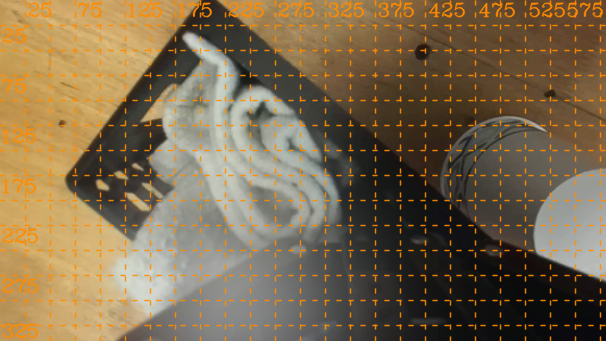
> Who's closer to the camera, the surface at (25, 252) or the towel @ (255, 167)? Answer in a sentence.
That's the towel @ (255, 167).
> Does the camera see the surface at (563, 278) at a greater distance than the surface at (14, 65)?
nope
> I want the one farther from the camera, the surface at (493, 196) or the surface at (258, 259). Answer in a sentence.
The surface at (493, 196) is the more distant one.
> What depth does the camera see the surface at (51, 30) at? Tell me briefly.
26.4 cm or so.
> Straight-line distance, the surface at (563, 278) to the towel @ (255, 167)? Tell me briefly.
8.7 cm or so.
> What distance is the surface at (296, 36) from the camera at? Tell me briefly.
Maybe 26.1 cm.
